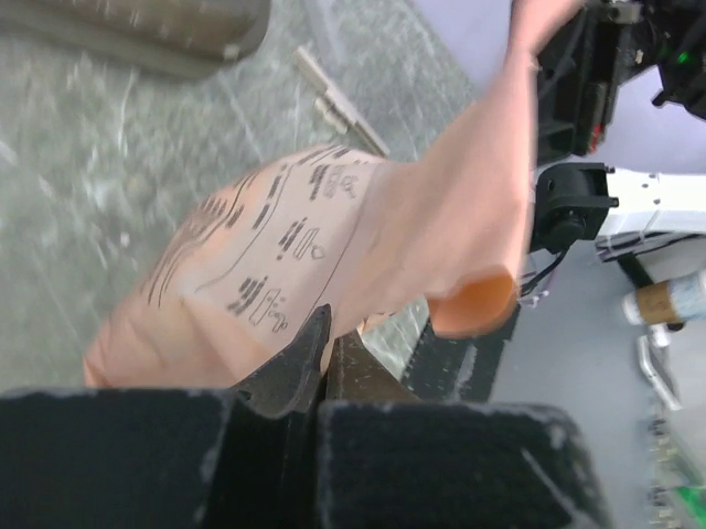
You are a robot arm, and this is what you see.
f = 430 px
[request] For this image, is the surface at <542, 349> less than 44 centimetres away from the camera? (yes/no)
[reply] No.
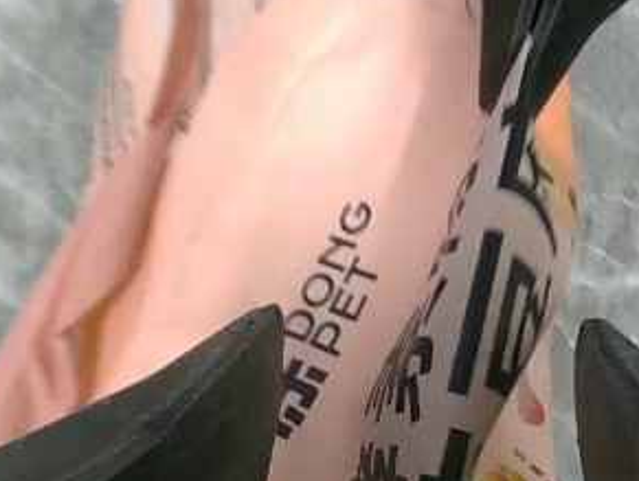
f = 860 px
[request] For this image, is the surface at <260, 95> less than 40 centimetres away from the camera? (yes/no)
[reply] Yes.
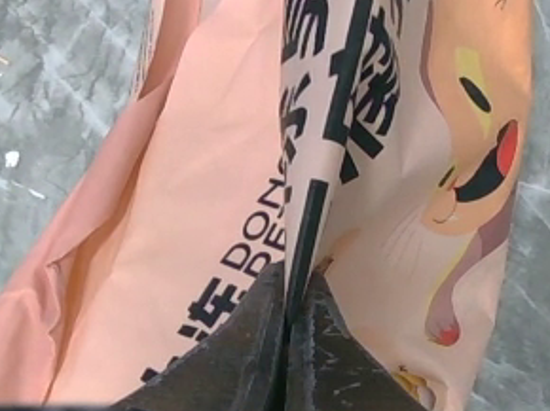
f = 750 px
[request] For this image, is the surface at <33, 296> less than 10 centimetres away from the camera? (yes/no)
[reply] No.
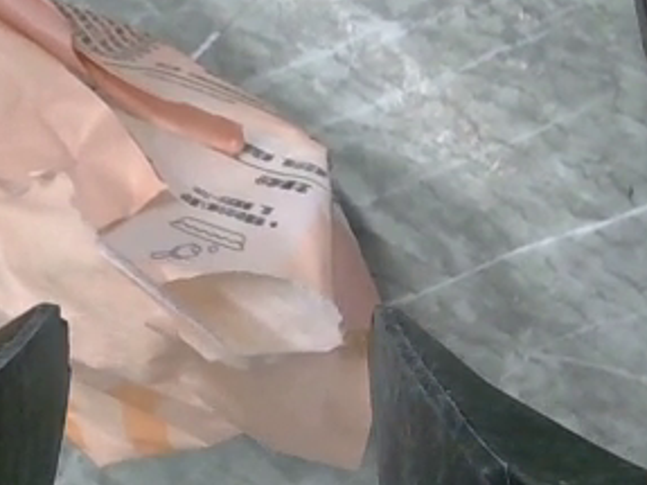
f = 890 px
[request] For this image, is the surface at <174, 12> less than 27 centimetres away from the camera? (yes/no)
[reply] No.
